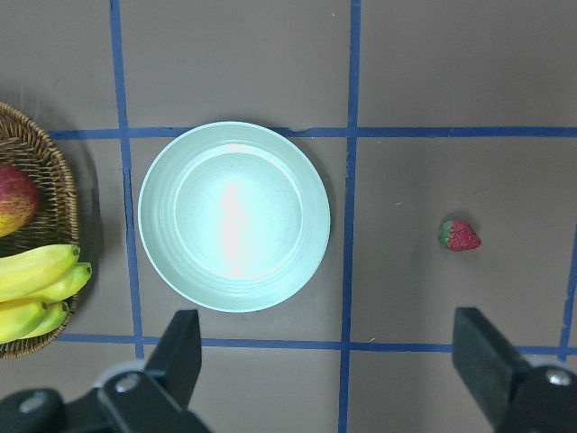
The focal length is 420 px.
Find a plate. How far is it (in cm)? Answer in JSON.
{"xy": [235, 212], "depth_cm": 44.3}
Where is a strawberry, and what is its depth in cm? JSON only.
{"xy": [457, 236], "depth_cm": 41.4}
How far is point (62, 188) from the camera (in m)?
0.432
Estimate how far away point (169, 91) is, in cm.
42.9
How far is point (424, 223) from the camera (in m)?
0.439
